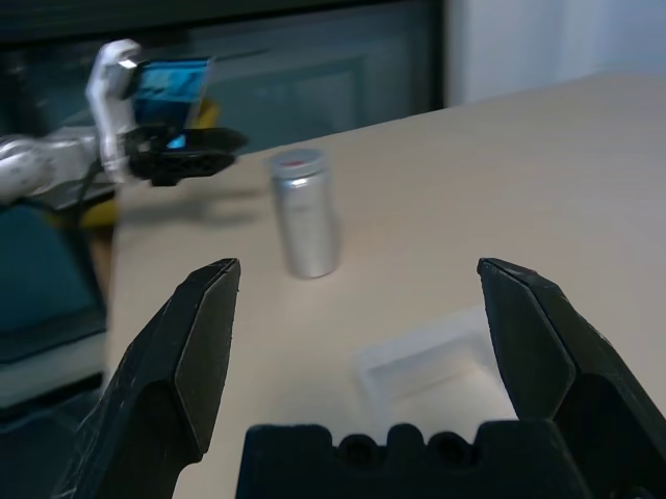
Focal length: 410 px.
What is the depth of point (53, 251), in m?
1.19
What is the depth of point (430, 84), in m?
1.50
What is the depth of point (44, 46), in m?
0.93
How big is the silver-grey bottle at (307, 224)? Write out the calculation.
Actual span ≈ 12.4 cm
Edges: (294, 149), (317, 276)
Span in the image = √((317 - 294)² + (276 - 149)²) = 129 px
